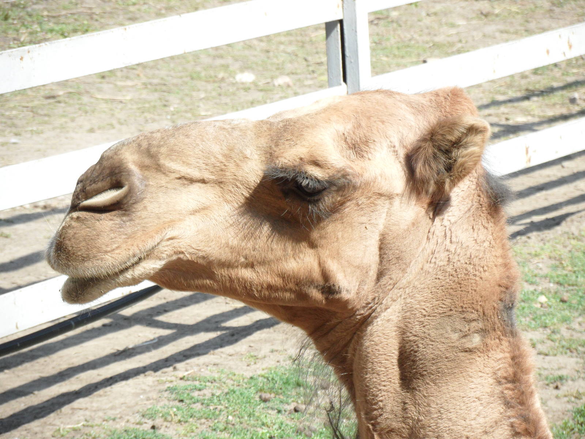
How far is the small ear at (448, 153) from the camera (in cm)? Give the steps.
Edges: (483, 120), (417, 189)
True size ≈ 12.0 cm
Size in the image = √((483 − 417)² + (189 − 120)²) = 95 px
Focal length ≈ 4550 px
Distance from the camera = focal length × true size ÷ size in the image = 4550 × 12.0 ÷ 95 = 574.7 cm
